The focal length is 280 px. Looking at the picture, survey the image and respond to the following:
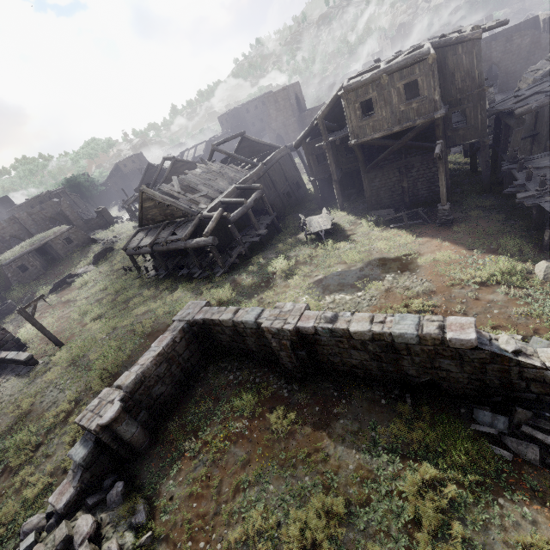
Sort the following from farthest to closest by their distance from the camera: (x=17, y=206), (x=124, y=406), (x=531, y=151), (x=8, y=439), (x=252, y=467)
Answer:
(x=17, y=206), (x=531, y=151), (x=8, y=439), (x=124, y=406), (x=252, y=467)

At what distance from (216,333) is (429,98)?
16392mm

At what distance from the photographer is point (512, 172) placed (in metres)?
15.4

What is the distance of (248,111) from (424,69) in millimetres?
51277

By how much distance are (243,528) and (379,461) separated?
146 inches

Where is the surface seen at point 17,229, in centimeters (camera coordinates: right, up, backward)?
(-3331, 584, -3559)

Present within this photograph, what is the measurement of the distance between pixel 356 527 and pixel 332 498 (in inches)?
27.2

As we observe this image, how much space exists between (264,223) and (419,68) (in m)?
13.4

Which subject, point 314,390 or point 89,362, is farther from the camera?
point 89,362

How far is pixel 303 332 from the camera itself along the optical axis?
8.90m

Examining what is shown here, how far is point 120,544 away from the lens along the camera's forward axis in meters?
7.06

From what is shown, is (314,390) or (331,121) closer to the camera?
(314,390)

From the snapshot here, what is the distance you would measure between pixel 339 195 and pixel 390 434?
18.1 m

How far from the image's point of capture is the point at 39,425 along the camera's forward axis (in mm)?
11742

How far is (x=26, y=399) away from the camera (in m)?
12.8

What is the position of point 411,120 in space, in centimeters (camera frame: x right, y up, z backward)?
(766, 867, -1546)

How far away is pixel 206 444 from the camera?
8945mm

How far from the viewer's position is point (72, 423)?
1143 cm

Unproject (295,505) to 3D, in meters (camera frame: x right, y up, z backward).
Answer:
(0.50, -5.72, -6.82)

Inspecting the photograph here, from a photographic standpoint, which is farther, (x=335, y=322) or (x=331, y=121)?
(x=331, y=121)

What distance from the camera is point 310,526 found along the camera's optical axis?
20.7 feet

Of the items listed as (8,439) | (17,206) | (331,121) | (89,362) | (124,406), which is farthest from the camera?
(17,206)

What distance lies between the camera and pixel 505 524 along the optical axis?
18.1 ft
